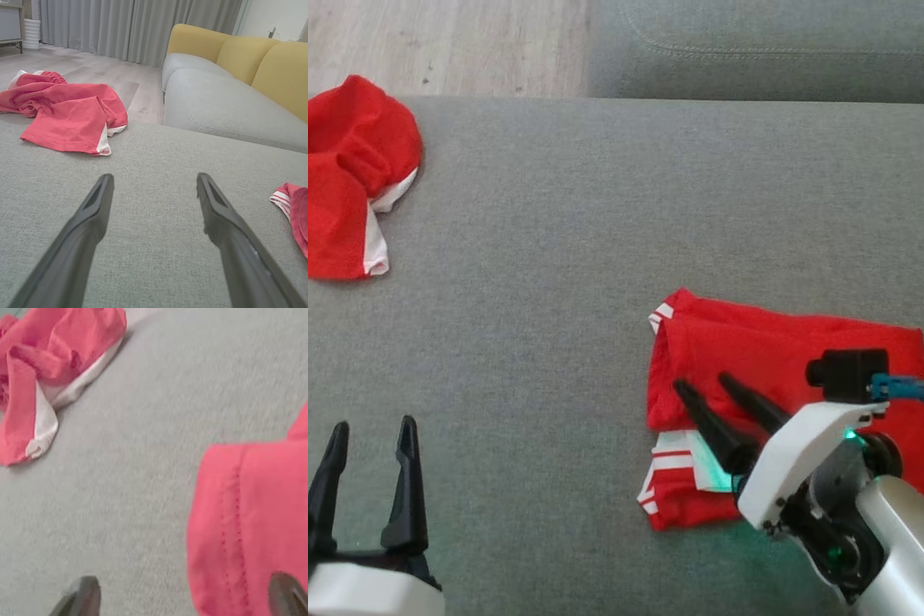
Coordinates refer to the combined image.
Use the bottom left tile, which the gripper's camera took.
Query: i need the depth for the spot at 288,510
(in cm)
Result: 11.6cm
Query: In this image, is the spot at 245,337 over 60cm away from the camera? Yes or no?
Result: No
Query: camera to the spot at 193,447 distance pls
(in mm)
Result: 239mm
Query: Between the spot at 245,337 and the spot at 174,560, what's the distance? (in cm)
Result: 15.9cm
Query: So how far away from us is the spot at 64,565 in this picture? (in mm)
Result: 256mm
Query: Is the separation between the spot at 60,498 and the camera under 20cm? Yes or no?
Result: No
